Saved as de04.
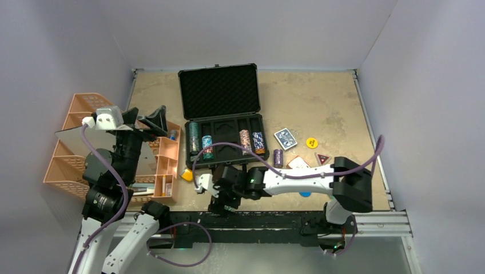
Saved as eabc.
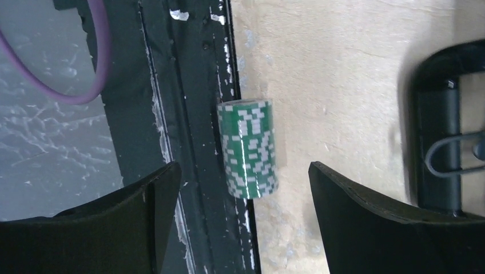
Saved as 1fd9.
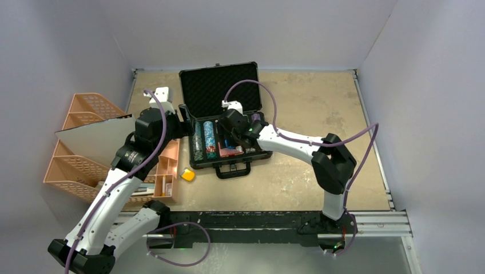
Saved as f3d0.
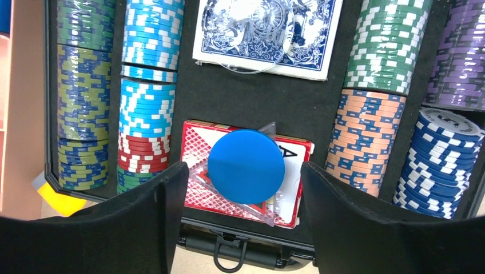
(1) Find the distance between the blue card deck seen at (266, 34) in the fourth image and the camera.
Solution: Roughly 156 millimeters
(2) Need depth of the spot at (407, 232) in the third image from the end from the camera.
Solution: Roughly 58 millimeters
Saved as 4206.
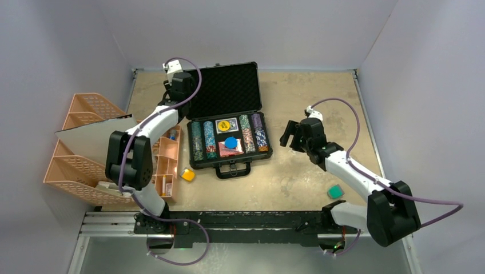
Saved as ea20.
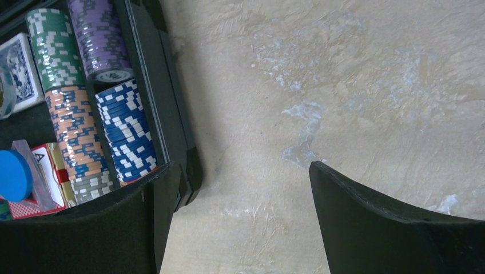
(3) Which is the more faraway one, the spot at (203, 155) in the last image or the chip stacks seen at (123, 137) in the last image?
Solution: The spot at (203, 155) in the last image
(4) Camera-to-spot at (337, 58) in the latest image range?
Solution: Roughly 197 millimeters
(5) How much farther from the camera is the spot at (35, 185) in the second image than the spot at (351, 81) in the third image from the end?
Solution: 80 millimeters
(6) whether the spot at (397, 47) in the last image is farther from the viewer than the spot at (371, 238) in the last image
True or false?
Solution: True
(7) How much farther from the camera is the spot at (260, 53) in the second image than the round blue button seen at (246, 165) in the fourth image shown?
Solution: 26 millimeters
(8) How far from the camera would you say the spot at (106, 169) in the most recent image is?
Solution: Roughly 217 millimeters
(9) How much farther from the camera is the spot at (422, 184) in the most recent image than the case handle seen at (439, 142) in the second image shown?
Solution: 25 millimeters
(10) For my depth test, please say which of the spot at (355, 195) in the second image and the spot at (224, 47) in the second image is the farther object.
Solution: The spot at (224, 47) in the second image
